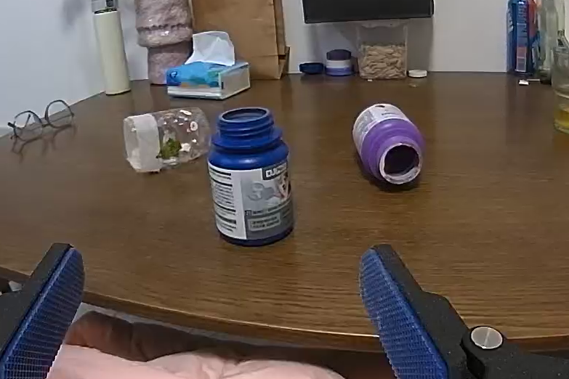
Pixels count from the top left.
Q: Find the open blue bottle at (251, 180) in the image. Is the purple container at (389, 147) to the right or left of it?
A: right
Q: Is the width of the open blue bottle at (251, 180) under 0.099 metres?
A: yep
